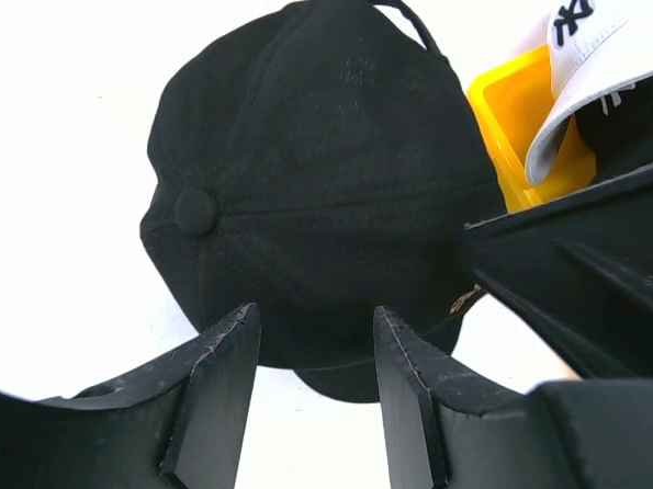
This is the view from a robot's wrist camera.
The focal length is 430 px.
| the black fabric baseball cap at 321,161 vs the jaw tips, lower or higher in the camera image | higher |
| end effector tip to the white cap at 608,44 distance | 265 mm |
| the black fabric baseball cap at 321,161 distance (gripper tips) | 55 mm |
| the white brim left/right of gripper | right |
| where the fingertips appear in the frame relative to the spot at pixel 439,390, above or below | above |
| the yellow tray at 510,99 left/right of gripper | right |
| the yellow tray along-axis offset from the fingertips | 266 mm |
